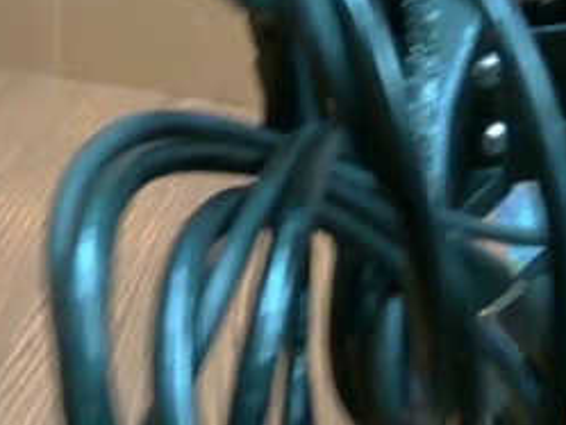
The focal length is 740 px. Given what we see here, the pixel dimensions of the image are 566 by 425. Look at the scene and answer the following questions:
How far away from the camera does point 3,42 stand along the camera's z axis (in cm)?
100.2

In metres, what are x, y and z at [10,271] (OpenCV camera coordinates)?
(-0.240, 0.052, 0.645)

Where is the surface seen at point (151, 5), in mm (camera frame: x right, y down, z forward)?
(-173, -271, 954)

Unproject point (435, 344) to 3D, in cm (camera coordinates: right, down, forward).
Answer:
(1.8, 1.6, 8.9)

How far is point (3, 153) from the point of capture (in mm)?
818

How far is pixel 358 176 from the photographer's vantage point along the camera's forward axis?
9.0 cm

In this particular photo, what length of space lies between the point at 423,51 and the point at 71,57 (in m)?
0.900

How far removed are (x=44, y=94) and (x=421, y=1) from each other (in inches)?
33.50

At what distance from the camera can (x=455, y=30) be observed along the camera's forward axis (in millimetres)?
180

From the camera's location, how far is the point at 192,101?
1.008 meters

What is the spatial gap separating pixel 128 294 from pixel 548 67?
48.8cm

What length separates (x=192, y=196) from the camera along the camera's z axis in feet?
2.600

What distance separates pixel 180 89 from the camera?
101.1 centimetres

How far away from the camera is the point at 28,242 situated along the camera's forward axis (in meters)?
0.684

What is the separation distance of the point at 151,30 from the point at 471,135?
0.833m

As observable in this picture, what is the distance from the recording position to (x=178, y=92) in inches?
39.87

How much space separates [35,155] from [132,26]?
24.9 centimetres
